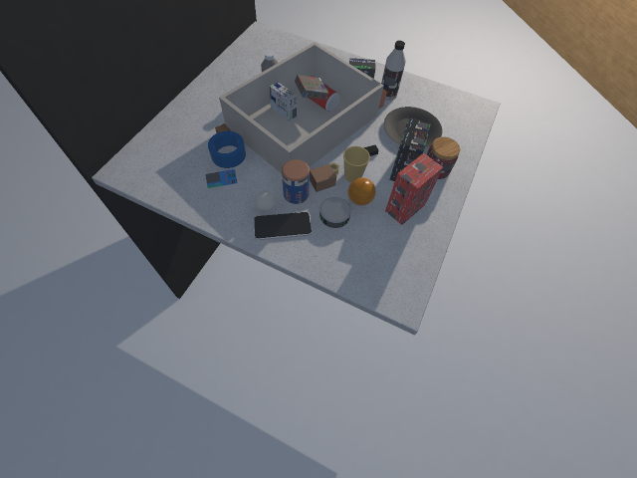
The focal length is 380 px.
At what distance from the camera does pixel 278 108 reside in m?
1.228

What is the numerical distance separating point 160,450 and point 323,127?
1454 millimetres

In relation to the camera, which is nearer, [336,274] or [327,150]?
[336,274]

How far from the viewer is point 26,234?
6.706 feet

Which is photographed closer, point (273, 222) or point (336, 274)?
point (336, 274)

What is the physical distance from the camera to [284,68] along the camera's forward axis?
121.4 centimetres

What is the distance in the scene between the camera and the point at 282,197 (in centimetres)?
107.9

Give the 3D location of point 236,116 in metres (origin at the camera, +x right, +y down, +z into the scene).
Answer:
(-0.240, -0.359, 1.100)

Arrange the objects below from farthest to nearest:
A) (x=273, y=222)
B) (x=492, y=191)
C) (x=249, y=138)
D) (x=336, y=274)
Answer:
(x=492, y=191)
(x=249, y=138)
(x=273, y=222)
(x=336, y=274)

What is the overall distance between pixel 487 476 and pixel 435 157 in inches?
53.46

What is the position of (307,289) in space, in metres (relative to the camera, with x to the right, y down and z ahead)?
(-0.059, 0.260, 1.946)

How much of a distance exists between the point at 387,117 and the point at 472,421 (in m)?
1.356

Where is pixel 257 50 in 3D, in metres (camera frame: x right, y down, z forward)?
(-0.231, -0.710, 1.418)

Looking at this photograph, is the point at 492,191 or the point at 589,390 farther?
the point at 492,191

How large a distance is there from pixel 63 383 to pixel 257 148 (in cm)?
142.6

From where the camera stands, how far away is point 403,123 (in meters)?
1.243

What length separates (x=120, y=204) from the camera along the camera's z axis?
1.242 m

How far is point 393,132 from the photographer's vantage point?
1213 mm

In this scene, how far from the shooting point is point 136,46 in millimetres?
1048

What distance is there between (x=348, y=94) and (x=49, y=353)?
175.0 cm

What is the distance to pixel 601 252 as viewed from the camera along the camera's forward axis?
2.125 meters

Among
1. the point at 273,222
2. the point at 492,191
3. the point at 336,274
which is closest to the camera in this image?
the point at 336,274

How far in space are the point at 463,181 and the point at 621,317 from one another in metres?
1.492
